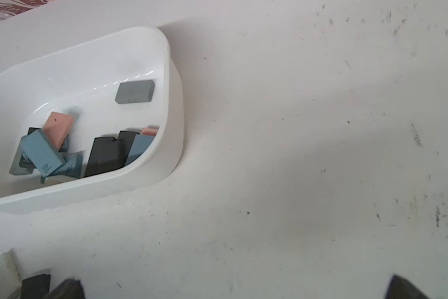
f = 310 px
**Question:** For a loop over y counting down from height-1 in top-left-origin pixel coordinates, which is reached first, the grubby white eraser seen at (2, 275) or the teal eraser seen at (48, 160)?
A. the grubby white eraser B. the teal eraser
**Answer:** A

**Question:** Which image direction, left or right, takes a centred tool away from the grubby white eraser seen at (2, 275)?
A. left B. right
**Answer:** B

